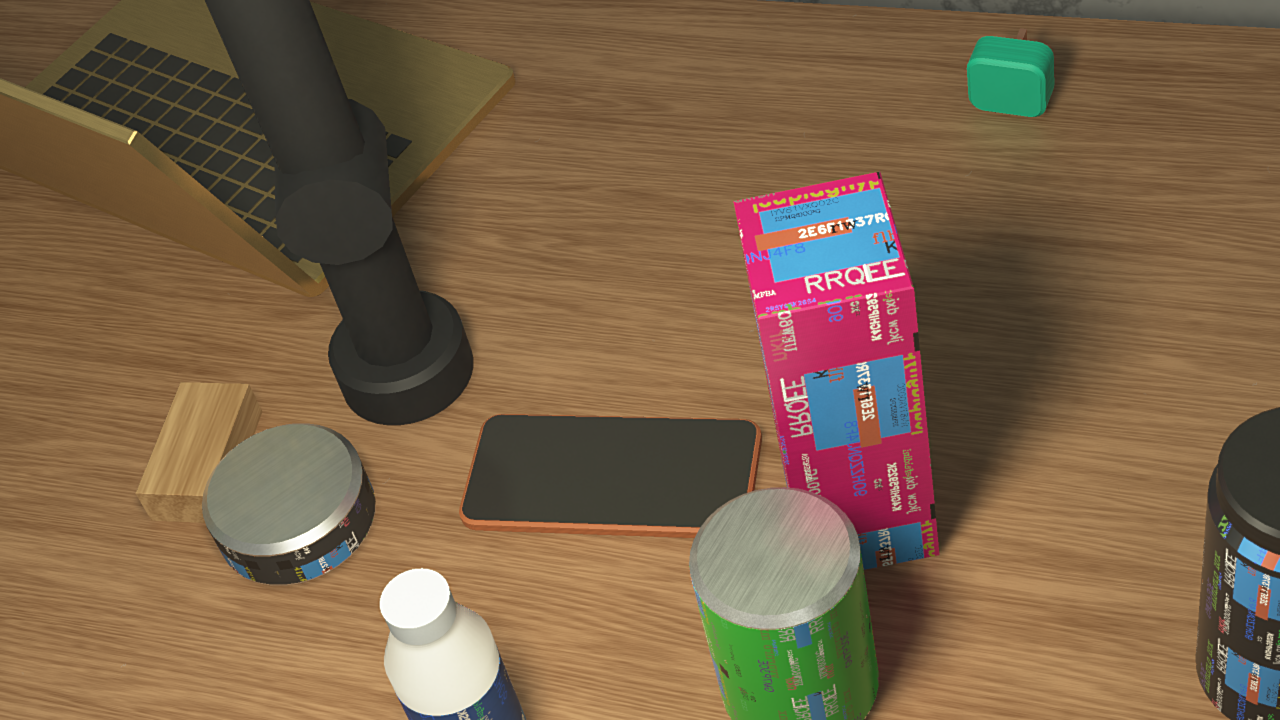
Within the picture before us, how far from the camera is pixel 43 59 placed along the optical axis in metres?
1.36

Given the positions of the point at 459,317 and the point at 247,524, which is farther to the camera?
the point at 459,317

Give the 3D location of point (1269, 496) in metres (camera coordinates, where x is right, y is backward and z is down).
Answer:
(0.247, -0.790, 0.054)

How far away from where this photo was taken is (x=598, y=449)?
1047 mm

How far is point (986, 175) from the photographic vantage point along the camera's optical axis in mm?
1142

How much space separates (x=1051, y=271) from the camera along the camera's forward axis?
1.09 m

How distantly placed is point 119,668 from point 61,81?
47.0cm

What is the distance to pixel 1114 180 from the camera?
3.682 feet

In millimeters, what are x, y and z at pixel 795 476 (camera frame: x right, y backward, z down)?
(71, -919, 53)

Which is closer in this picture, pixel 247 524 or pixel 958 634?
pixel 958 634

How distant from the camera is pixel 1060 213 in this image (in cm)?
111.3

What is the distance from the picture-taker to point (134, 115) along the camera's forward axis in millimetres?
1287

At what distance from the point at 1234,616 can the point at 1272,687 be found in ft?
0.14

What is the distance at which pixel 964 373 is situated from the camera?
105.0cm

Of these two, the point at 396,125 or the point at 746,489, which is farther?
the point at 396,125

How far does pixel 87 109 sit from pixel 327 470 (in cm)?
39.5

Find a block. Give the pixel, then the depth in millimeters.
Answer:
[195, 447], 1073 millimeters

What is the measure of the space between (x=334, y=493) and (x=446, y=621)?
197mm

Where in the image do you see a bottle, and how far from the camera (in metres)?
[443,654], 0.853 metres
